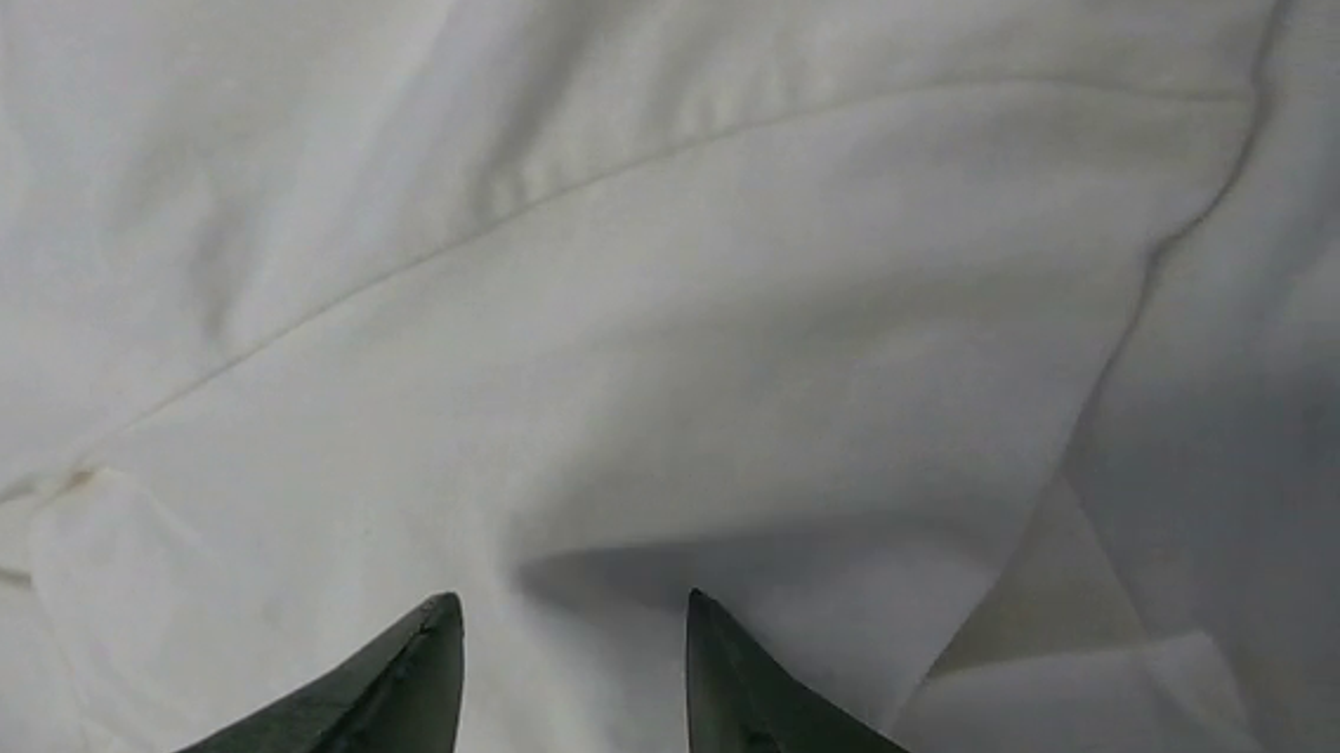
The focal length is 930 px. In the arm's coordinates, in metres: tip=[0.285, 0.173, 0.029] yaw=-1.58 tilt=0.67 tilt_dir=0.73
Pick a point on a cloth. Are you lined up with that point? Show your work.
Cloth: pixel (864, 291)
Spot straight below the gripper: (620, 577)
Error right in the picture ≈ 0.038 m
Error up in the picture ≈ 0.052 m
Picture right, in the arm's axes = (cos(yaw), sin(yaw)) = (cos(-1.58), sin(-1.58)) = (-0.009, -1.000)
Picture up, in the arm's axes = (-sin(yaw), cos(yaw)) = (1.000, -0.009)
Move = error right × picture right + error up × picture up = 0.038 × (-0.009, -1.000) + 0.052 × (1.000, -0.009) = (0.052, -0.038) m
New position = tip + move = (0.285, 0.173) + (0.052, -0.038) = (0.337, 0.135) m
Length of the move = √(0.052² + (-0.038)²) = 0.064 m
Lined up (within 0.02 m)? 0.064 ≥ 0.02, so no
